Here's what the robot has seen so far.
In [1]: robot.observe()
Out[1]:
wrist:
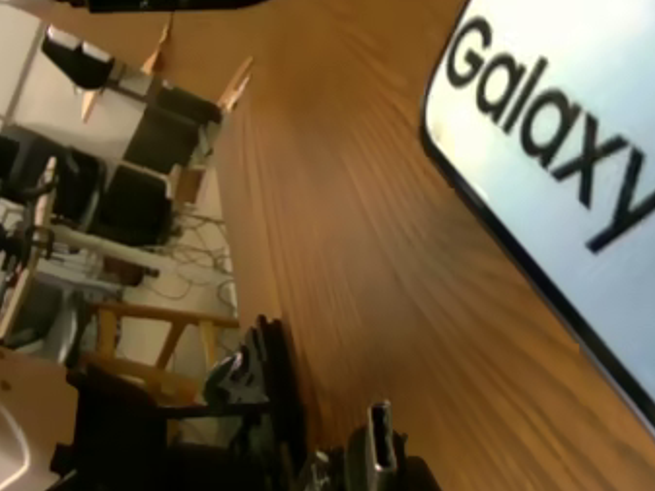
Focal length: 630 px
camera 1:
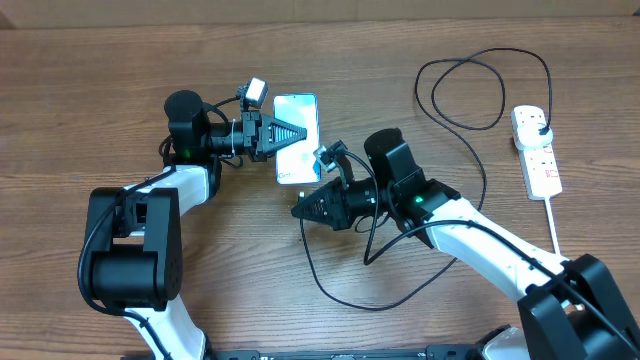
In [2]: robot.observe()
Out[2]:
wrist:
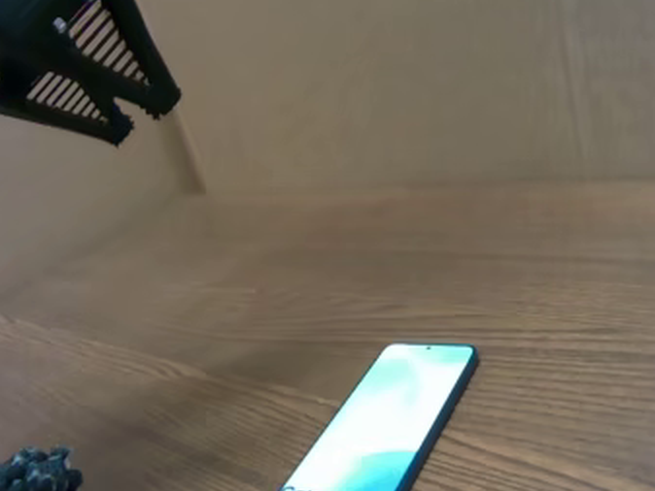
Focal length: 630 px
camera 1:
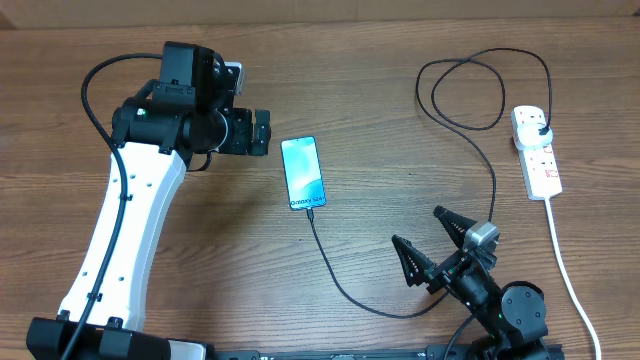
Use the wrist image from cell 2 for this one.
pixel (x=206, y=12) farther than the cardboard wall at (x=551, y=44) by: 31.1 cm
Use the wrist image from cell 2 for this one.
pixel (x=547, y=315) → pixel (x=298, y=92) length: 53.0 cm
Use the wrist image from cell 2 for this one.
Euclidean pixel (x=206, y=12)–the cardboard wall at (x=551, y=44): 51.4 cm
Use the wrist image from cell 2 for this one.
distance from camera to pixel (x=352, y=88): 79.6 cm
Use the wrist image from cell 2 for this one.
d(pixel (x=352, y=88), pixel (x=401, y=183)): 13.4 cm
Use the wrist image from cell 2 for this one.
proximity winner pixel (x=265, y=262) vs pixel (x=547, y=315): Pixel (x=547, y=315)
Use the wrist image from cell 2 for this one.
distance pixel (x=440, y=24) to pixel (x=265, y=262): 32.7 cm
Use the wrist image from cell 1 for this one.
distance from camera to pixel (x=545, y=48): 6.4 cm
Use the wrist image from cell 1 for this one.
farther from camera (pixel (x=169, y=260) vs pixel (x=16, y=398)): Pixel (x=169, y=260)
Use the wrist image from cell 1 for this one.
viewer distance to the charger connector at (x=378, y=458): 7.8 cm
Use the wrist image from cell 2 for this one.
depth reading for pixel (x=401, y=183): 81.3 cm
